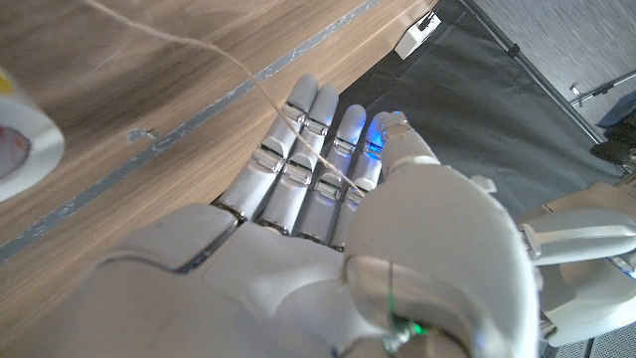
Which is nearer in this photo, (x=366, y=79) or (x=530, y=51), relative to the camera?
(x=366, y=79)

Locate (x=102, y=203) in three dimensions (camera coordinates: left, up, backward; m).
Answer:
(0.211, -0.015, -0.212)

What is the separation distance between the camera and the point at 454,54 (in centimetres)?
75.1

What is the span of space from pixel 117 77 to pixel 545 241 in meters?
0.280

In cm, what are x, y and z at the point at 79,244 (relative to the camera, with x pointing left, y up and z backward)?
(25.5, -5.6, -23.2)

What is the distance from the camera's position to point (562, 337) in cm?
16.2

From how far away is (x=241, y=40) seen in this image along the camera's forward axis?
0.194 metres

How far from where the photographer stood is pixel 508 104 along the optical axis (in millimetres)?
744

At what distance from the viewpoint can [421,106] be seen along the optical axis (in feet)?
2.240

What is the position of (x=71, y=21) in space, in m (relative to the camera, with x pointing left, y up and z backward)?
(0.118, 0.072, -0.104)

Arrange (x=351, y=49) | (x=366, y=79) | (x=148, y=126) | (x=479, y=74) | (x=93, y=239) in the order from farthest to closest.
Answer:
(x=479, y=74) > (x=366, y=79) > (x=351, y=49) > (x=93, y=239) > (x=148, y=126)

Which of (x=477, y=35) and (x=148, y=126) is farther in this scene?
(x=477, y=35)

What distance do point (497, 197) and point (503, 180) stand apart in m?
0.063

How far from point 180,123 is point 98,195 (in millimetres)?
92

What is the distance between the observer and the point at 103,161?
0.177 m

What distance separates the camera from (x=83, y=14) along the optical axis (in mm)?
105

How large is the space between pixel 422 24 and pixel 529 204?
58.7 cm

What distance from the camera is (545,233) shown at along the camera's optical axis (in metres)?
0.137

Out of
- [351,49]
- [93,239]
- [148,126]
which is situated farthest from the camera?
[351,49]

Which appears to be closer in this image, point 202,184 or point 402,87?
point 202,184

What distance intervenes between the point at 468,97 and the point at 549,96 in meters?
0.323

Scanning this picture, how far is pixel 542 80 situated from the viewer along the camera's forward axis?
0.764m

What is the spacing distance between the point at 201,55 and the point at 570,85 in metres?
2.314
